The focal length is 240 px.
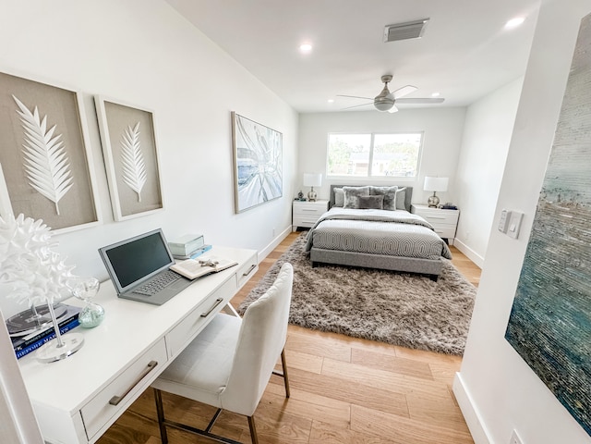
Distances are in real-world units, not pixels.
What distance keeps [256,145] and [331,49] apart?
1275 millimetres

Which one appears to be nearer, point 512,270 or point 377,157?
point 512,270

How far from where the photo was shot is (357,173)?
507 cm

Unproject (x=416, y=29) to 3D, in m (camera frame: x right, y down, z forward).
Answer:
(0.92, -1.47, 1.87)

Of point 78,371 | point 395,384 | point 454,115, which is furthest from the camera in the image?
point 454,115

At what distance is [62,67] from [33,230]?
0.83 m

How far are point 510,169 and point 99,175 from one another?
78.8 inches

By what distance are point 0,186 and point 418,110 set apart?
5.23 metres

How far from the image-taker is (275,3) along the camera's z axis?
1.61 metres

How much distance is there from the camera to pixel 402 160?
15.8 feet

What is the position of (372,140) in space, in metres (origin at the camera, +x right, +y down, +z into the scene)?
(1.53, -1.62, 4.84)

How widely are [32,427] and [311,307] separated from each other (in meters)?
2.05

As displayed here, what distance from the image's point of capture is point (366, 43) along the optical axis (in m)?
2.11

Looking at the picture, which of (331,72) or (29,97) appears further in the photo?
(331,72)

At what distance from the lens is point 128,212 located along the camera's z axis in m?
1.41

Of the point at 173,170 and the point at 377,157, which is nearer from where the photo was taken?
the point at 173,170

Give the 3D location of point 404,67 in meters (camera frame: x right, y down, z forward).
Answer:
(1.16, -1.65, 2.62)

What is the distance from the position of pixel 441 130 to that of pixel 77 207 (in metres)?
5.21

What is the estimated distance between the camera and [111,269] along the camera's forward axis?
114 cm

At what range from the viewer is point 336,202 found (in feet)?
15.8

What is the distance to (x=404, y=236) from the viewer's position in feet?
9.58

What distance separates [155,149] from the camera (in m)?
1.56

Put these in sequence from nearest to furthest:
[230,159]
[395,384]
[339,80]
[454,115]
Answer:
[395,384] < [230,159] < [339,80] < [454,115]
